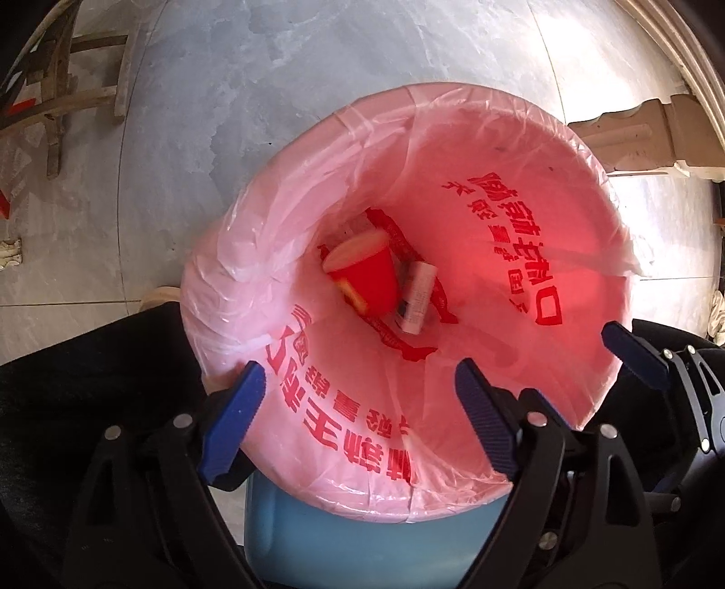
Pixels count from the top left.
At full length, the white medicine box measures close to 0.085 metres.
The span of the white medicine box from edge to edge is 0.033 metres.
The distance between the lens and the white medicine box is 0.322 metres.
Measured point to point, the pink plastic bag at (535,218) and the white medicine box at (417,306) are 0.174 metres apart.
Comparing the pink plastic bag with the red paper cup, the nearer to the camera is the pink plastic bag.
